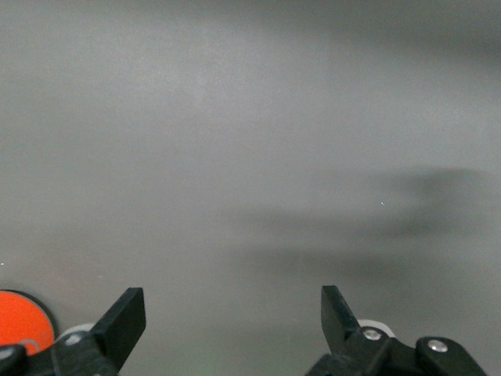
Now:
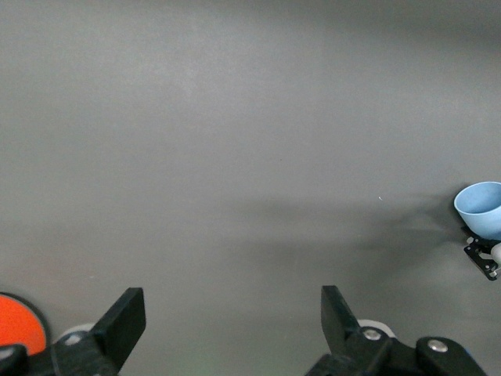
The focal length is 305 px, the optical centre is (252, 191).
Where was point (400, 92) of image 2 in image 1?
[402, 101]
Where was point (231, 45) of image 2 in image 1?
[240, 54]
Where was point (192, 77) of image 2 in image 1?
[202, 84]
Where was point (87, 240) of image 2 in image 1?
[97, 241]
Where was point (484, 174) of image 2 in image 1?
[483, 180]
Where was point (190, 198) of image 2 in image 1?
[198, 201]
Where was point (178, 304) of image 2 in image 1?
[184, 305]
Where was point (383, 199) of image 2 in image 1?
[385, 204]
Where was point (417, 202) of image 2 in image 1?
[419, 207]
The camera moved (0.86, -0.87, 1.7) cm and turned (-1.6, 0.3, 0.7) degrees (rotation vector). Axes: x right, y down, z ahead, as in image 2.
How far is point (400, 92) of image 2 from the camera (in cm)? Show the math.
Same point in image 1: (402, 101)
Lens distortion: small
Without the rotation = (402, 101) rotated by (1.6, -0.3, -0.7) degrees = (400, 90)
Disparity in y = 90 − 92 = -2 px, too small to triangulate
Depth by eye ≈ 50.5 cm
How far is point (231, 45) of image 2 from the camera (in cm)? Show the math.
Same point in image 1: (240, 54)
Lens distortion: small
Without the rotation = (240, 54) rotated by (1.6, -0.3, -0.7) degrees = (236, 44)
Disparity in x = 236 − 231 = 5 px, too small to triangulate
Depth by eye ≈ 48.5 cm
